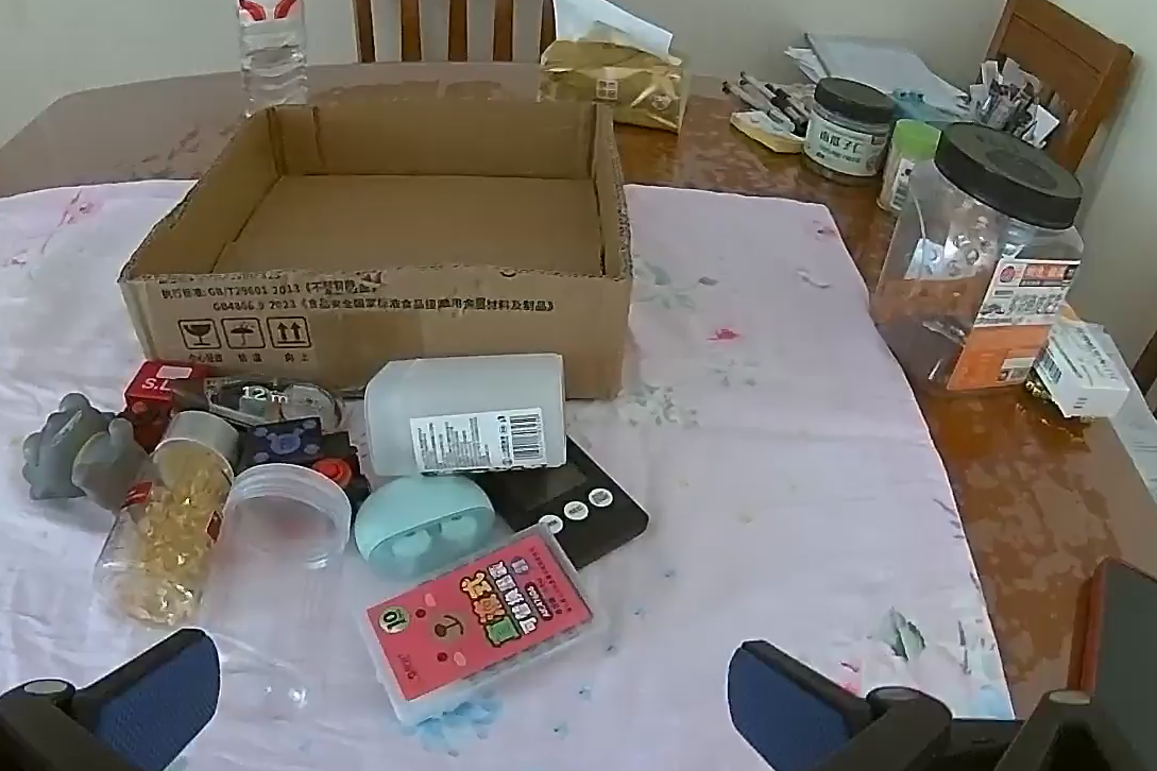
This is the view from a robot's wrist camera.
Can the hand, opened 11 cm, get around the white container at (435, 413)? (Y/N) Y
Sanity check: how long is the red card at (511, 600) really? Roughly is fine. About 8 cm
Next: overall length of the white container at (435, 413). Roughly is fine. About 8 cm
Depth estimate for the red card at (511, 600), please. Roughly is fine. About 30 cm
